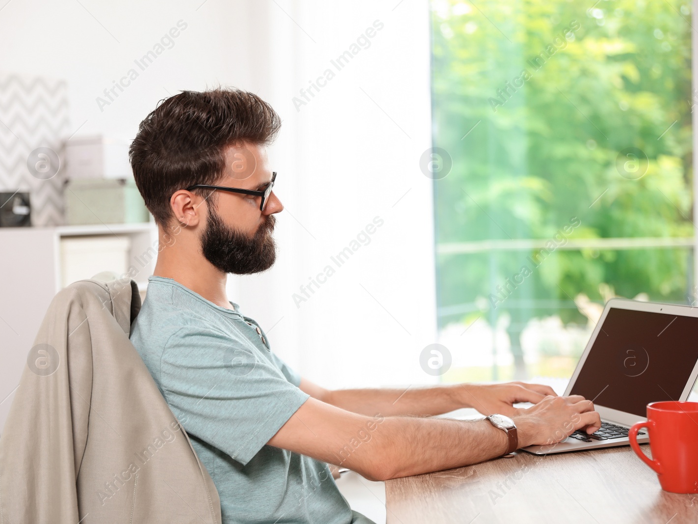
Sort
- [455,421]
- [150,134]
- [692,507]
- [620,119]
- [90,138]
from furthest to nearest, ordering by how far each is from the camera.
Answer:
[620,119] → [90,138] → [150,134] → [455,421] → [692,507]

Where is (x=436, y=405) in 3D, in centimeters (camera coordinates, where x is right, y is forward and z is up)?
(19, 143, -31)

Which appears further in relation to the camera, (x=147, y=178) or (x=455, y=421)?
(x=147, y=178)

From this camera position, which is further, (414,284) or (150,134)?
(414,284)

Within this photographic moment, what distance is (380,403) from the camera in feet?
4.86

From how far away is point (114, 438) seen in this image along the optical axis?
1013mm

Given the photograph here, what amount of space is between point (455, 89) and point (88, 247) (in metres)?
1.97

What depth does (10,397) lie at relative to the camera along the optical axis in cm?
230

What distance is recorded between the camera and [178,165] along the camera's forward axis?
1287mm

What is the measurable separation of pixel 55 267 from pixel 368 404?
4.22 feet

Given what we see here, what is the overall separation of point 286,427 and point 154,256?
1.65 meters

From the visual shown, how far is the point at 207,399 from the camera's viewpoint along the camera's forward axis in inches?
41.6

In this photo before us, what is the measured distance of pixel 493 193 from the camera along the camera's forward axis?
3.40 meters

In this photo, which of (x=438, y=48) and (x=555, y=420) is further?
(x=438, y=48)

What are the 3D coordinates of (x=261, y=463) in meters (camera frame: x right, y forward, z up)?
(-0.15, 1.15, -0.35)

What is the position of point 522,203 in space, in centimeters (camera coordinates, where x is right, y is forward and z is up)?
(87, 335, 29)

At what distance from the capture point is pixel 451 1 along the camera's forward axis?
11.0ft

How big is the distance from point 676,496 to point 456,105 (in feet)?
8.95

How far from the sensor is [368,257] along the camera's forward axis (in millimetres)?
3158

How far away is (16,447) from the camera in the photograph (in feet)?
3.25

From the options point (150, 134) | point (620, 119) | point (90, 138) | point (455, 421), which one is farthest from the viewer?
point (620, 119)

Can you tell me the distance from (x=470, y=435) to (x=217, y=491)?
413 mm

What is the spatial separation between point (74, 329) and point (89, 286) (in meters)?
0.10
